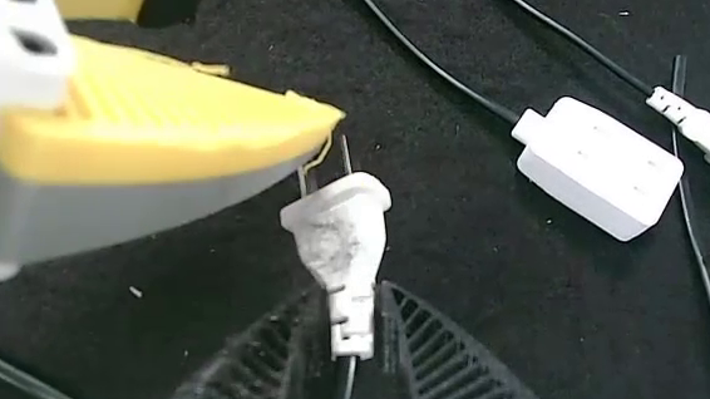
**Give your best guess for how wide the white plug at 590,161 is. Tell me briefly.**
32 millimetres wide.

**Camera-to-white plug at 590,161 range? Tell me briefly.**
Estimated at 189 millimetres.

